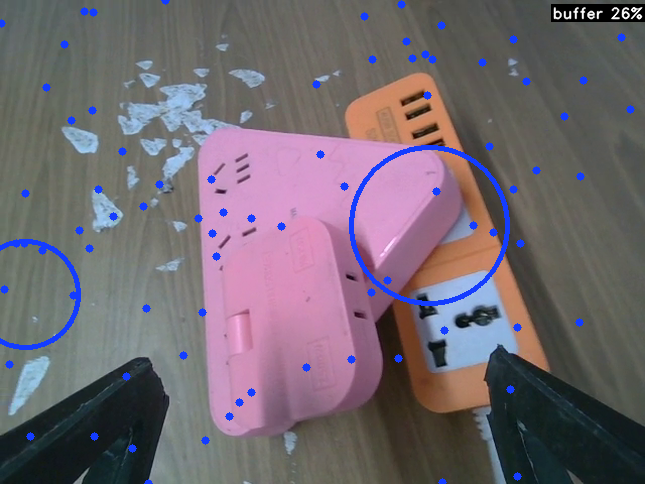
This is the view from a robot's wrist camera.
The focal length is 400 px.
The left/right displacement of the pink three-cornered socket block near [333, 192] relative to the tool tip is 3 millimeters to the right.
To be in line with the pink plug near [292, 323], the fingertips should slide 11 millimeters to the left.
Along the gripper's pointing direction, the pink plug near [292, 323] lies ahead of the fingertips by 31 millimeters.
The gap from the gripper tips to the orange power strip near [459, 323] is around 77 millimeters.
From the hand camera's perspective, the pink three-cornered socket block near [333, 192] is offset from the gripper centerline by 19 millimeters up.
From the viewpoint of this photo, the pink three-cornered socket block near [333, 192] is 161 millimeters away.
